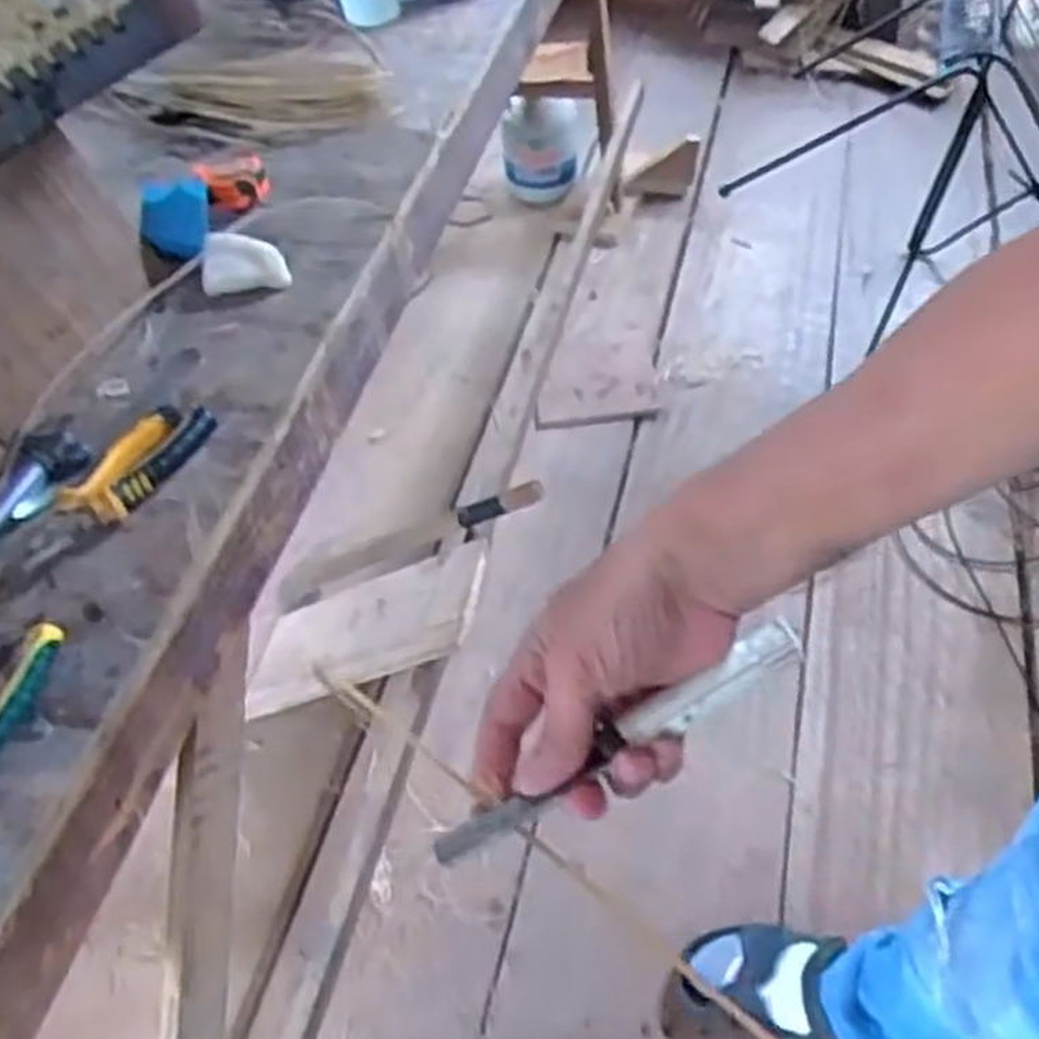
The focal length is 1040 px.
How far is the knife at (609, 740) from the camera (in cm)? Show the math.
Edges: (437, 860), (796, 632)
Actual size across the line of sight ≈ 19.1 cm
Size in pixels = √((796 − 437)² + (860 − 632)²) = 425 px
Distance = focal length × actual size ÷ size in pixels = 1040 × 19.1 ÷ 425 = 46.7 cm
